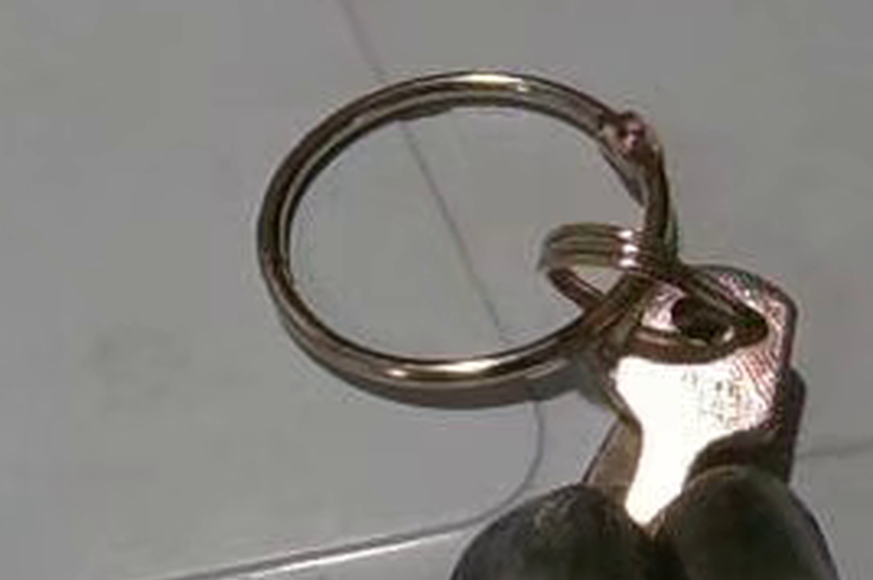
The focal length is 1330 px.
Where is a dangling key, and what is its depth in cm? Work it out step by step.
Pixel: (695, 415)
Opposite edges: (605, 385), (799, 409)
Apparent span = √((799 − 605)² + (409 − 385)²) = 195 px
True span ≈ 1.9 cm
Depth = focal length × true span ÷ apparent span = 1330 × 1.9 ÷ 195 = 13.0 cm
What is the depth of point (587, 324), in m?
0.129
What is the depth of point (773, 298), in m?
0.129
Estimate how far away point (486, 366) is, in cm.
12.8
